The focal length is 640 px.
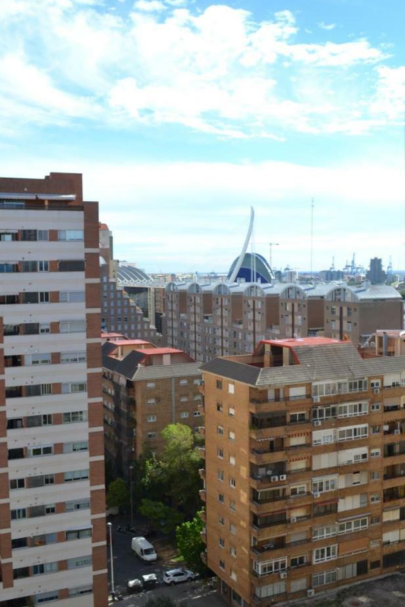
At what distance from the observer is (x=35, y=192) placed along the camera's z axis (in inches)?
1612

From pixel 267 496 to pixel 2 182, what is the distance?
27000 millimetres

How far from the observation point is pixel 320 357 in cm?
4661

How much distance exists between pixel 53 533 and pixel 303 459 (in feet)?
56.7

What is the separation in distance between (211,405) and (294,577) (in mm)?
13419

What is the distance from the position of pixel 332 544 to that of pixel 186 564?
52.8 ft

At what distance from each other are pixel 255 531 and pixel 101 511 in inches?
412

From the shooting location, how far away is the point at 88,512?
40.9 meters

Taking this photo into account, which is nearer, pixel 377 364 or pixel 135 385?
pixel 377 364

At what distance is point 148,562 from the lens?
59534 mm

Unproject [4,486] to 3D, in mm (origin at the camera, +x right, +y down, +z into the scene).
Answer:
(-11935, 11046, 38939)

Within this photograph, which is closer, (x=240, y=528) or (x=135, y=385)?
(x=240, y=528)

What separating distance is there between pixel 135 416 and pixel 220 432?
24823mm

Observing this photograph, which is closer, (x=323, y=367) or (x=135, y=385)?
(x=323, y=367)

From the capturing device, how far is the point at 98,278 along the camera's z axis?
136 feet

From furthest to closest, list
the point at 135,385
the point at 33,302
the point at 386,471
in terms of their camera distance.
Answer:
1. the point at 135,385
2. the point at 386,471
3. the point at 33,302

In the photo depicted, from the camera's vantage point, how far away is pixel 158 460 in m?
68.8

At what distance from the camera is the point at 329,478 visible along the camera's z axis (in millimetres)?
45298

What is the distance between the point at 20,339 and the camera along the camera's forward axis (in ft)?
129

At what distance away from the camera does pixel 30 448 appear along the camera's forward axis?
130 feet

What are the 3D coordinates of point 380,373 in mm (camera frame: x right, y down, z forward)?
(13257, 5233, 47240)

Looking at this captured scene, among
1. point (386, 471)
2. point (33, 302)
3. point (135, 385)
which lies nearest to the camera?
point (33, 302)

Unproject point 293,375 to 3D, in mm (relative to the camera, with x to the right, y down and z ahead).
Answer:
(6377, 5060, 44580)
